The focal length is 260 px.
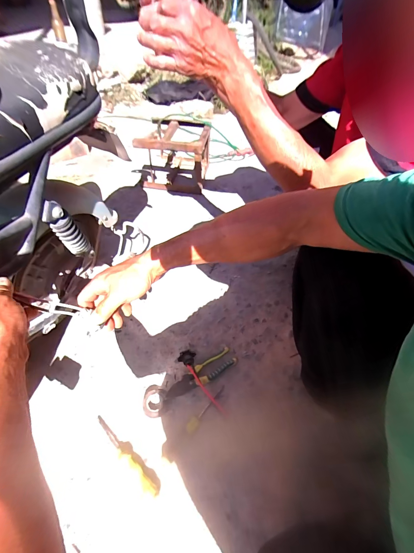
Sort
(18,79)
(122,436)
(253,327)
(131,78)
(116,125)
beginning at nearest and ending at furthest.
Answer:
(18,79) → (122,436) → (253,327) → (116,125) → (131,78)

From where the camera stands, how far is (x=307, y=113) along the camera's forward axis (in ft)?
1.92

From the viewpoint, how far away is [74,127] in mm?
392

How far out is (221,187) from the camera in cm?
122.4

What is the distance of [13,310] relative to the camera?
294mm

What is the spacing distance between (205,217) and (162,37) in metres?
0.71

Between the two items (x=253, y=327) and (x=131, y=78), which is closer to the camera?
(x=253, y=327)

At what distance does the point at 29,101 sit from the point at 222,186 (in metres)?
0.96

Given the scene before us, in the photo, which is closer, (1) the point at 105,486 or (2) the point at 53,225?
(2) the point at 53,225

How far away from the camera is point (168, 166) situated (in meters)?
1.37

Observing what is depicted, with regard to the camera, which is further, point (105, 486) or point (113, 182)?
point (113, 182)

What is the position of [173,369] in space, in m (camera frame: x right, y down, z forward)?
(-0.085, 0.234, 0.651)

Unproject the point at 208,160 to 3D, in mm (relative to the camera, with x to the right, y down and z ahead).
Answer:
(8, -612, 1358)

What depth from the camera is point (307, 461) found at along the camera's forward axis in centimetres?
56.1

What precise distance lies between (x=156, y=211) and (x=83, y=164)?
0.50 metres

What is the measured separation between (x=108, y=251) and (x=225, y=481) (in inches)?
31.03

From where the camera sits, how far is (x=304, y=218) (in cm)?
34.2

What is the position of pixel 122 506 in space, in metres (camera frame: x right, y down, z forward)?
(-0.158, 0.430, 0.481)

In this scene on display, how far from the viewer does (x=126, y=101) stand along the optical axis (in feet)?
6.29

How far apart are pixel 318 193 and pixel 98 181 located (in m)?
1.22

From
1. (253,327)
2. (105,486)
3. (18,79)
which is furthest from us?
(253,327)

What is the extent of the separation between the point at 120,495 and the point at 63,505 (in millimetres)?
104

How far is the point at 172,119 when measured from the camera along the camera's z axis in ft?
3.85
